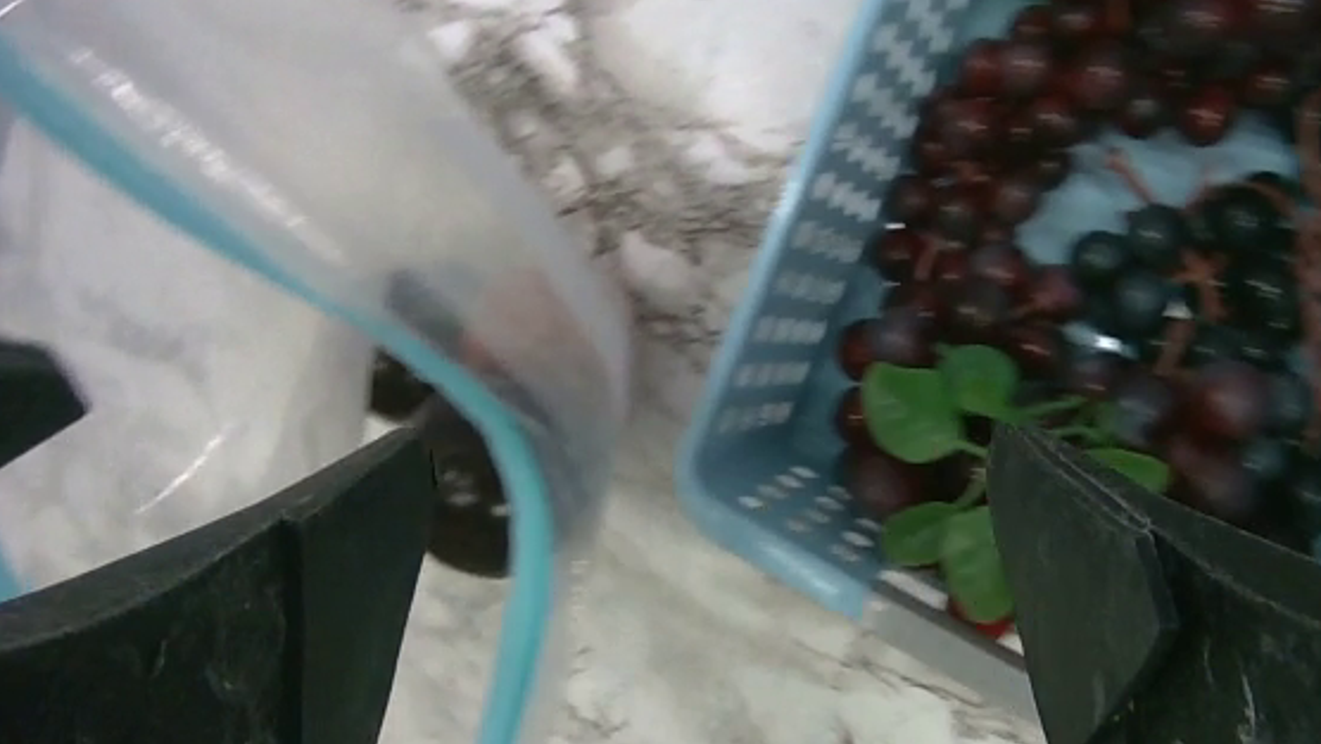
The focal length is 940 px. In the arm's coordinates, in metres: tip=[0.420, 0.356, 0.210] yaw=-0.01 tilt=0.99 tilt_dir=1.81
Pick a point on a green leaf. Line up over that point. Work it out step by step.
Green leaf: at (908, 414)
Where the gripper would land: (874, 421)
Gap right in the picture ≈ 0.010 m
Gap up in the picture ≈ 0.002 m
Picture right, in the arm's axes = (cos(yaw), sin(yaw)) = (cos(-0.01), sin(-0.01)) = (1.000, -0.010)
Picture up, in the arm's axes = (-sin(yaw), cos(yaw)) = (0.010, 1.000)
Move = gap right × picture right + gap up × picture up = 0.010 × (1.000, -0.010) + 0.002 × (0.010, 1.000) = (0.010, 0.002) m
Goal = tip + move = (0.420, 0.356) + (0.010, 0.002) = (0.430, 0.358) m
Length of the move = √(0.010² + 0.002²) = 0.010 m
Lined up before moving (within 0.02 m)? 0.010 < 0.02, so yes
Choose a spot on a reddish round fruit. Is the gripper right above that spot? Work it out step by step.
Reddish round fruit: at (882, 486)
Where the gripper would land: (874, 421)
Gap right in the picture ≈ 0.002 m
Gap up in the picture ≈ -0.017 m
Picture right, in the arm's axes = (cos(yaw), sin(yaw)) = (cos(-0.01), sin(-0.01)) = (1.000, -0.010)
Picture up, in the arm's axes = (-sin(yaw), cos(yaw)) = (0.010, 1.000)
Move = gap right × picture right + gap up × picture up = 0.002 × (1.000, -0.010) + (-0.017) × (0.010, 1.000) = (0.002, -0.017) m
Goal = tip + move = (0.420, 0.356) + (0.002, -0.017) = (0.422, 0.339) m
Length of the move = √(0.002² + (-0.017)²) = 0.017 m
Lined up (within 0.02 m)? 0.017 < 0.02, so yes
